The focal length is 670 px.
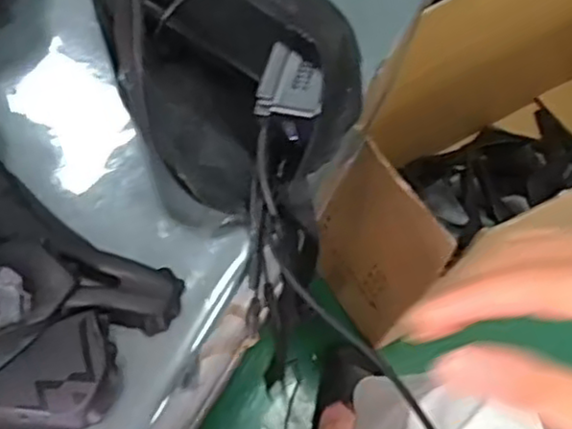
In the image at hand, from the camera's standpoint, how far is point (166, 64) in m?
0.624

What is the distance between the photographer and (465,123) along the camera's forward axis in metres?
1.979

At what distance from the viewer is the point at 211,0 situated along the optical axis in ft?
1.914

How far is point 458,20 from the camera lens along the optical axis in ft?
6.176

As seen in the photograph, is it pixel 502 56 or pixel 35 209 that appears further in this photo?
pixel 502 56

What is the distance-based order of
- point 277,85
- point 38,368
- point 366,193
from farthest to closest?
point 366,193
point 277,85
point 38,368

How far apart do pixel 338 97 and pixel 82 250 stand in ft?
0.780

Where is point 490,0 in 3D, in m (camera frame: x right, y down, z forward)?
(0.483, -0.510, 1.853)

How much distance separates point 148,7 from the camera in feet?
2.084

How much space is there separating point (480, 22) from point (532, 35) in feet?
0.424

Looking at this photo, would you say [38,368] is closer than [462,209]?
Yes

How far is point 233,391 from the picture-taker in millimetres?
1341

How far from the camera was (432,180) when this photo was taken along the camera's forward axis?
1623 mm

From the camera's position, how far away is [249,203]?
565 millimetres

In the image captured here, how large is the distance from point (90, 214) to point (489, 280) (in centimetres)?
37.9

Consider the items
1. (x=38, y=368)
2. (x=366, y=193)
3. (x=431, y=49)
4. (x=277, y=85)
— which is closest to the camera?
(x=38, y=368)

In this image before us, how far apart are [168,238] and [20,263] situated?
0.126m

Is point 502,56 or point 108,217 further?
point 502,56

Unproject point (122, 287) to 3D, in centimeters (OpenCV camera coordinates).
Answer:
(-12.9, 5.7, 51.6)

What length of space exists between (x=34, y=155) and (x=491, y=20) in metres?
1.534

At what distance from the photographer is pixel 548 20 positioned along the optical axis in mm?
1859

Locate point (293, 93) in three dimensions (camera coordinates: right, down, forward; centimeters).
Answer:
(0.2, -9.0, 54.1)

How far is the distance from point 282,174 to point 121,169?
154mm
